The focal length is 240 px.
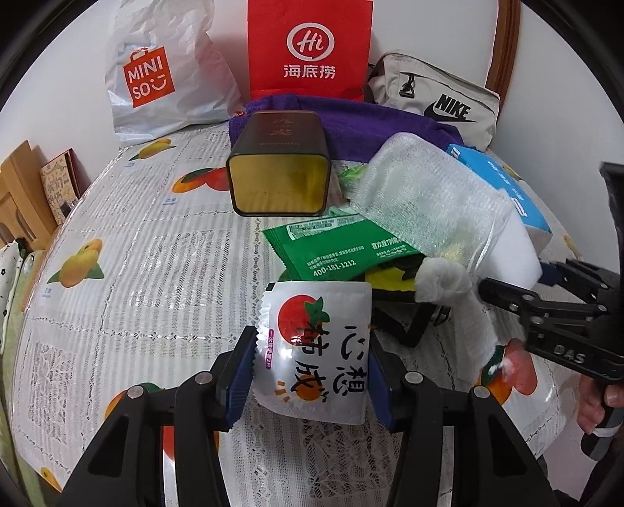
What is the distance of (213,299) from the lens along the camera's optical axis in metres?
0.151

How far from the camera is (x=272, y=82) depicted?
1.139ft

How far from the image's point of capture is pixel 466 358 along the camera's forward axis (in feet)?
0.396

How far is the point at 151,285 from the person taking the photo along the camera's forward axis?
0.503 feet

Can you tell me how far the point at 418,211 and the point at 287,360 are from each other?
0.122 meters

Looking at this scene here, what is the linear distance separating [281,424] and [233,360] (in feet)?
0.177

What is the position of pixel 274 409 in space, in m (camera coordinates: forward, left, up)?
(0.097, 0.016, -0.064)

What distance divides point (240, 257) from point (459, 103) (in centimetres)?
55.1

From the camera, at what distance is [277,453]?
0.099 meters

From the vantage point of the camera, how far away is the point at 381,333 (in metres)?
0.143

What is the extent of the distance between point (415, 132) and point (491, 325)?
41.2 cm

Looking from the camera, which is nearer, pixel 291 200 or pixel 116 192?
pixel 291 200

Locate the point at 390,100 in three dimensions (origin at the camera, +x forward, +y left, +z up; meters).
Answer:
(0.387, -0.173, 0.357)

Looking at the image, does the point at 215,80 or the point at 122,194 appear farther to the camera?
the point at 215,80

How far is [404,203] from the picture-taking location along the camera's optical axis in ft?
0.480

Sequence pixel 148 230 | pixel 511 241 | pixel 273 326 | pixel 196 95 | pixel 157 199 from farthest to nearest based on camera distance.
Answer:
pixel 196 95, pixel 157 199, pixel 148 230, pixel 511 241, pixel 273 326

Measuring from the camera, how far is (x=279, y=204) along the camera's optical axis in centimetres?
19.8

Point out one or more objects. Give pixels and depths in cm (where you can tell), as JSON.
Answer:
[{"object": "dark tin", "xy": [279, 175], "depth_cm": 17.3}, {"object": "white foam block", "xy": [514, 254]}, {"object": "fruit-print table", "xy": [129, 281], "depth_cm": 15.4}, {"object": "green pouch", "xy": [339, 254], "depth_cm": 13.7}, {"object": "white snack packet", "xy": [318, 346], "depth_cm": 9.6}]
